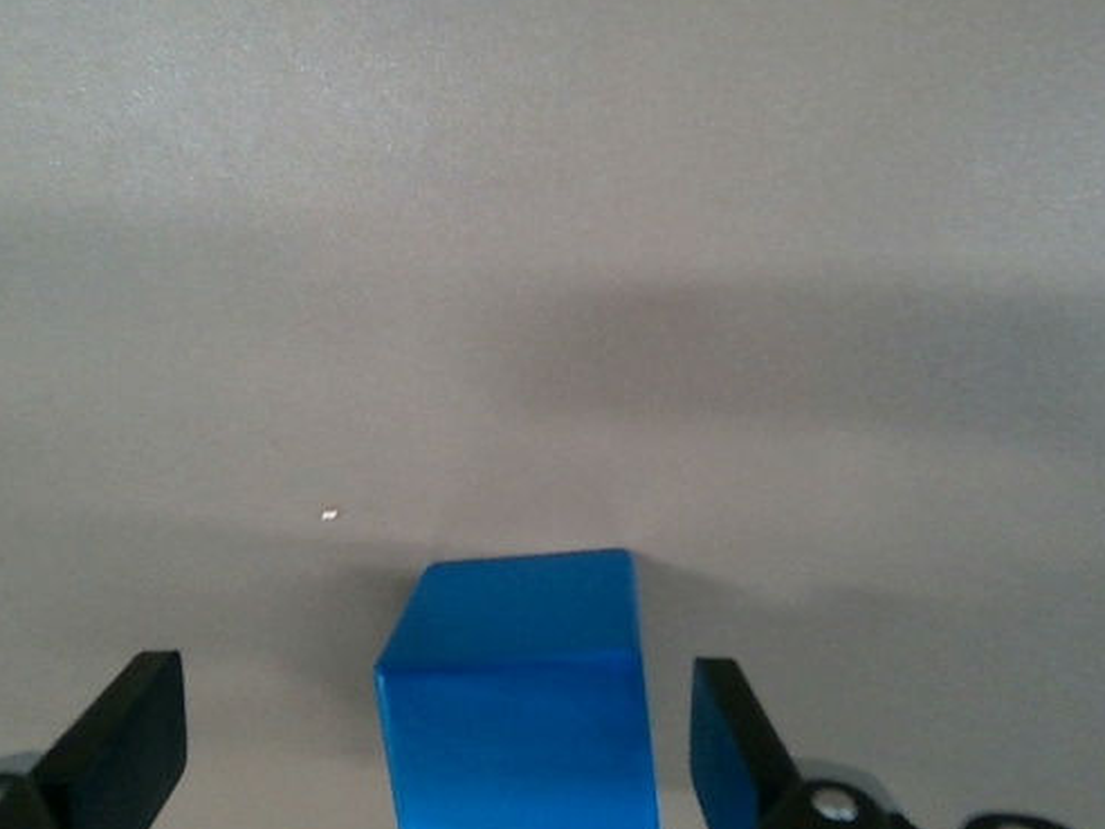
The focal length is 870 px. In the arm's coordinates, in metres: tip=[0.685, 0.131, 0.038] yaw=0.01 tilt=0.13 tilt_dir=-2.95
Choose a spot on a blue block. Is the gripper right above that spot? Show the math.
Blue block: at (517, 742)
Where the gripper would land: (447, 679)
Gap right in the picture ~ 0.014 m
Gap up in the picture ~ -0.007 m
Picture right, in the arm's axes = (cos(yaw), sin(yaw)) = (cos(0.01), sin(0.01)) = (1.000, 0.010)
Picture up, in the arm's axes = (-sin(yaw), cos(yaw)) = (-0.010, 1.000)
Move = gap right * picture right + gap up * picture up = 0.014 * (1.000, 0.010) + (-0.007) * (-0.010, 1.000) = (0.014, -0.007) m
Target = tip + move = (0.685, 0.131) + (0.014, -0.007) = (0.699, 0.124) m
Distance to move = sqrt(0.014**2 + (-0.007)**2) = 0.016 m
Lined up (within 0.02 m)? 0.016 < 0.02, so yes
